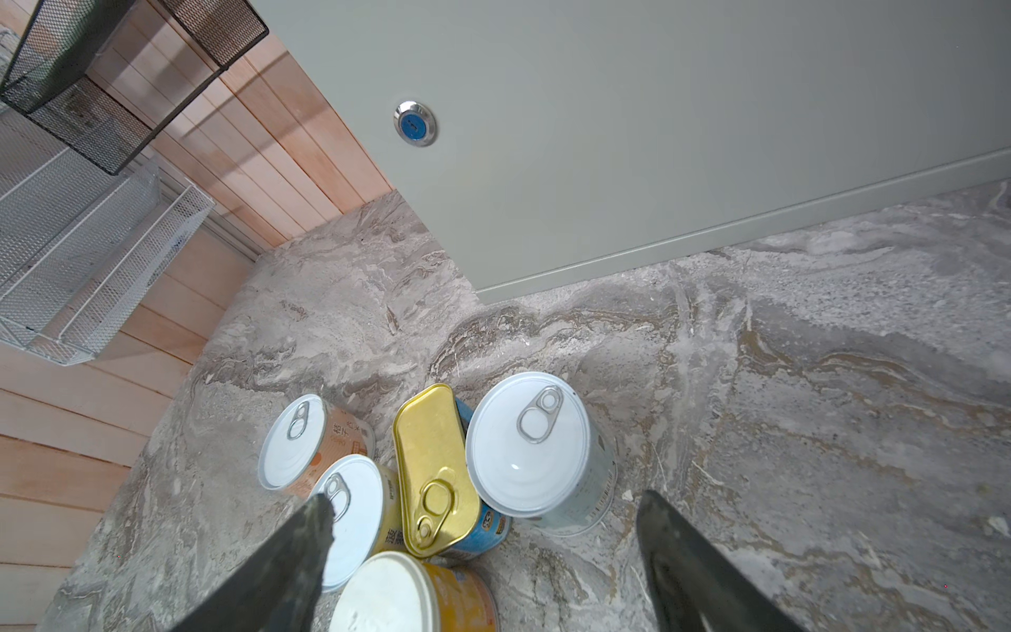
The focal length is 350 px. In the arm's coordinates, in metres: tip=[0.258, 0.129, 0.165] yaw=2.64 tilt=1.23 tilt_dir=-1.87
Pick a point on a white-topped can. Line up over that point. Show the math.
White-topped can: pixel (542, 466)
Where the gripper would land: (617, 570)
Offset right in the picture: about -0.014 m
Offset up in the picture: about 0.039 m
Picture right, in the arm's axes = (cos(yaw), sin(yaw)) = (cos(2.64), sin(2.64)) = (-0.877, 0.481)
Picture up, in the arm's axes = (-sin(yaw), cos(yaw)) = (-0.481, -0.877)
Move = offset right * picture right + offset up * picture up = -0.014 * (-0.877, 0.481) + 0.039 * (-0.481, -0.877) = (-0.006, -0.041) m
Target = tip + move = (0.258, 0.129) + (-0.006, -0.041) = (0.252, 0.088) m
Distance to move = sqrt((-0.006)^2 + (-0.041)^2) = 0.041 m
Lined up to begin with (within 0.02 m)? 0.041 >= 0.02, so no
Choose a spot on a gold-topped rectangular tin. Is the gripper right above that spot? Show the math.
Gold-topped rectangular tin: pixel (440, 503)
Where the gripper would land: (617, 570)
Offset right in the picture: about -0.086 m
Offset up in the picture: about 0.034 m
Picture right, in the arm's axes = (cos(yaw), sin(yaw)) = (cos(2.64), sin(2.64)) = (-0.877, 0.481)
Picture up, in the arm's axes = (-sin(yaw), cos(yaw)) = (-0.481, -0.877)
Move = offset right * picture right + offset up * picture up = -0.086 * (-0.877, 0.481) + 0.034 * (-0.481, -0.877) = (0.059, -0.071) m
Target = tip + move = (0.258, 0.129) + (0.059, -0.071) = (0.317, 0.058) m
Distance to move = sqrt(0.059^2 + (-0.071)^2) = 0.092 m
Lined up (within 0.02 m)? 0.092 >= 0.02, so no
